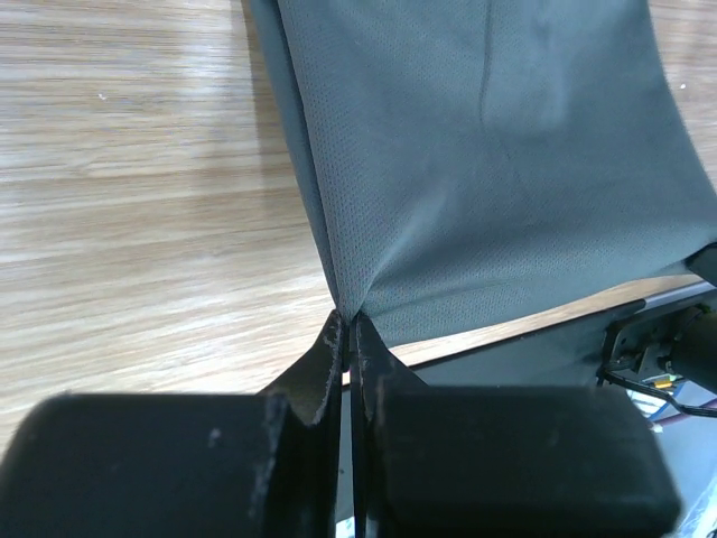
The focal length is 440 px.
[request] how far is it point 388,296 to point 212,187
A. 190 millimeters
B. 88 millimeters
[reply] B.
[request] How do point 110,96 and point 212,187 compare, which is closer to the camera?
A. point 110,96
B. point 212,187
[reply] A.
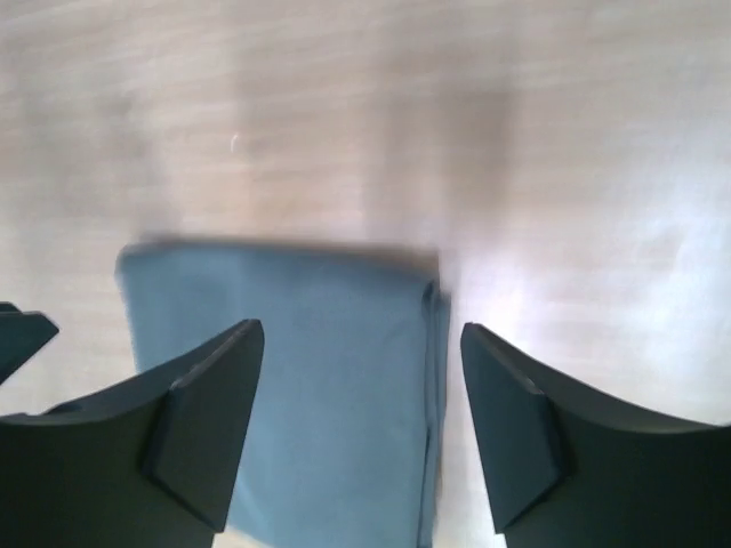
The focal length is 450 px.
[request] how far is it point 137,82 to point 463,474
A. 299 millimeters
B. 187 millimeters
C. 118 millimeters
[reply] A.
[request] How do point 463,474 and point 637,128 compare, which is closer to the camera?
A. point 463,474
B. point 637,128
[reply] B.
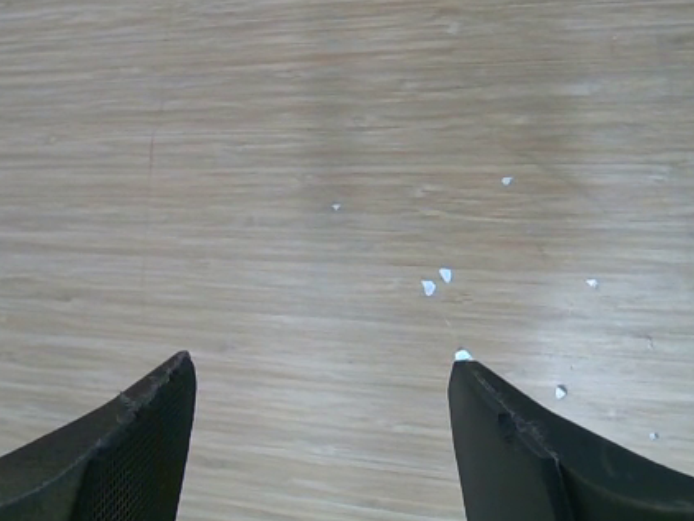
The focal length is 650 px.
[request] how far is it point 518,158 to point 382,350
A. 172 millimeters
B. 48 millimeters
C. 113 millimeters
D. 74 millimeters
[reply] C.
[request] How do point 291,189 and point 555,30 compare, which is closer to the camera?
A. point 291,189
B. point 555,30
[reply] B.
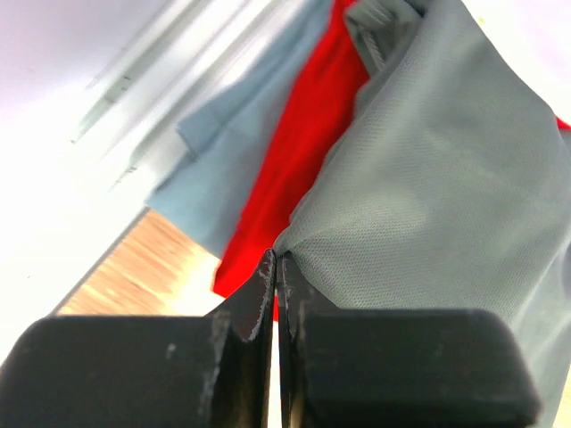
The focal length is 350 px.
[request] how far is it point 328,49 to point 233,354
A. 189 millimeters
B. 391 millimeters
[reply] A.
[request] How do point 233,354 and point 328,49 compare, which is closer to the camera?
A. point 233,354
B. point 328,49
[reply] A.
